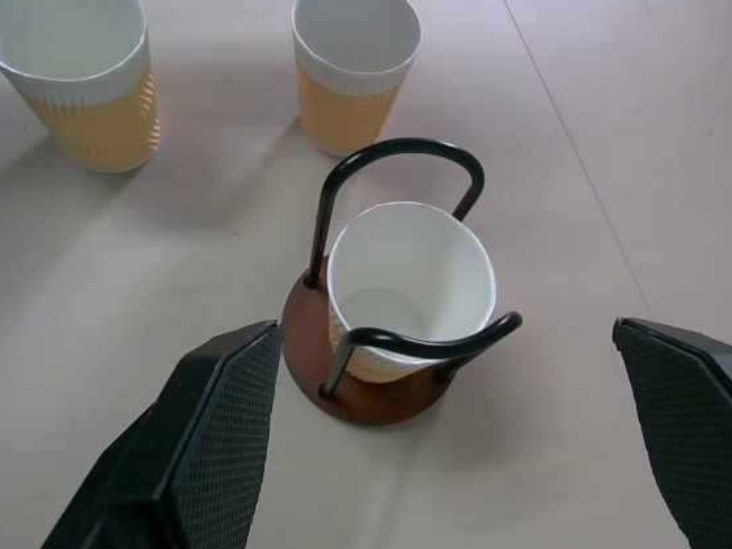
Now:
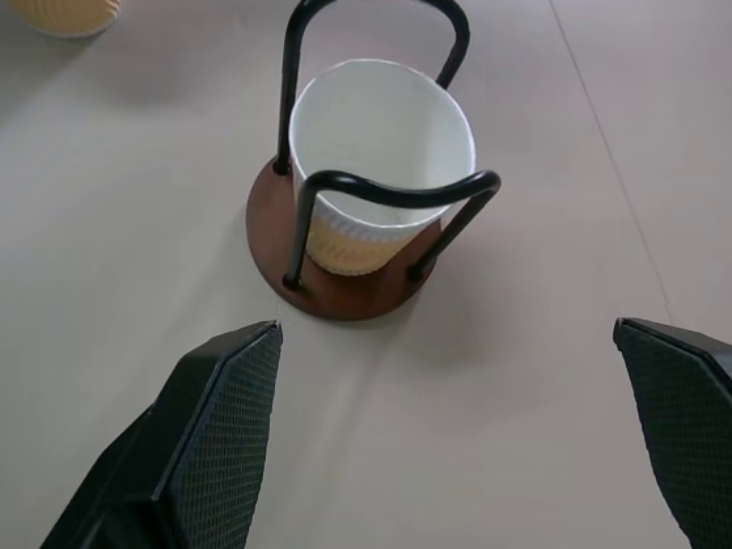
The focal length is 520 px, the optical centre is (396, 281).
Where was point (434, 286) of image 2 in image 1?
[458, 384]
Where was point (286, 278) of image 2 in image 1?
[322, 390]
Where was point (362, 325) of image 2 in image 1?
[393, 428]
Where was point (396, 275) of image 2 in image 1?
[422, 380]
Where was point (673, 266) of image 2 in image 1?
hidden
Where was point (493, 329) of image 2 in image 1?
[516, 422]
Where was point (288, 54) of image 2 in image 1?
[323, 206]
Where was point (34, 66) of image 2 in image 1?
[84, 201]
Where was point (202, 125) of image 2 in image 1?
[236, 244]
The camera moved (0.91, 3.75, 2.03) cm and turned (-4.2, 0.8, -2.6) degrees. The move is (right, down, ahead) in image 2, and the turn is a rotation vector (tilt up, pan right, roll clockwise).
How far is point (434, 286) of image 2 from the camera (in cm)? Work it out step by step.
Match in image 1: (458, 384)
Lens distortion: small
Without the rotation = (458, 384) rotated by (4.2, -0.8, 2.6) degrees = (446, 347)
Disparity in y = 347 - 286 = 61 px
Pixels from centre = 347 - 281 = 66 px
Depth = (focal length * move down - pixels from centre * move ahead) / disparity = (520 * 3.75 - 66 * 2.03) / 61 = (1950 - 133.98) / 61 = 1816.02 / 61 = 29.8 cm
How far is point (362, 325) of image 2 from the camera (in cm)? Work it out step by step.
Match in image 1: (393, 428)
Lens distortion: small
Without the rotation = (393, 428) rotated by (4.2, -0.8, 2.6) degrees = (380, 387)
Disparity in y = 387 - 325 = 62 px
Pixels from centre = 387 - 281 = 106 px
Depth = (focal length * move down - pixels from centre * move ahead) / disparity = (520 * 3.75 - 106 * 2.03) / 62 = (1950 - 215.18) / 62 = 1734.82 / 62 = 28.0 cm
